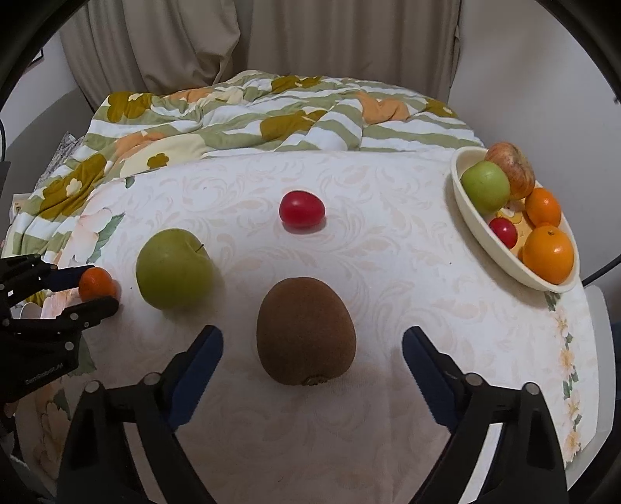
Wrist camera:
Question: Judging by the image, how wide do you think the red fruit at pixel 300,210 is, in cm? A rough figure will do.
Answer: I'd say 3 cm.

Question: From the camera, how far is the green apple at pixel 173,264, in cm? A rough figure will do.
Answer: The camera is 12 cm from the green apple at pixel 173,264.

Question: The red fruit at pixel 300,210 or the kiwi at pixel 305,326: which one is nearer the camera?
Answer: That's the kiwi.

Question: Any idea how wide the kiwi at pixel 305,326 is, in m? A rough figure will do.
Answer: I'd put it at 0.05 m.

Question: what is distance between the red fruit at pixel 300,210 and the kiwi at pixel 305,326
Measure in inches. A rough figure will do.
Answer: Close to 4 in.

